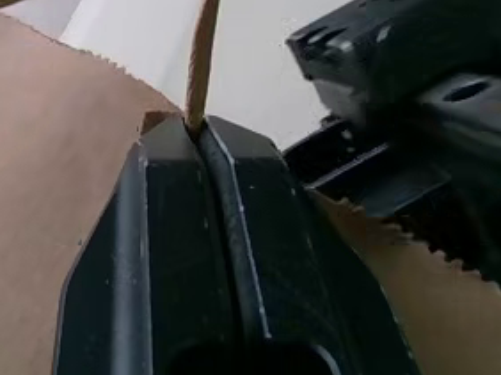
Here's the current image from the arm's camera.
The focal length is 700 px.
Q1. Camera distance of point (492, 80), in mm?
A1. That's 122 millimeters.

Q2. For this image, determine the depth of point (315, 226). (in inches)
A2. Point (315, 226) sits about 3.0 inches away.

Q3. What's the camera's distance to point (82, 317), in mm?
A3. It's 65 millimeters away.

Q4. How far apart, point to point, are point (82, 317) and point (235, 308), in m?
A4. They're about 0.014 meters apart.

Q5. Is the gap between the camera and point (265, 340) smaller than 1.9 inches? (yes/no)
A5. No

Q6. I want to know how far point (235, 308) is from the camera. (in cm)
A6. Close to 6.5 centimeters.

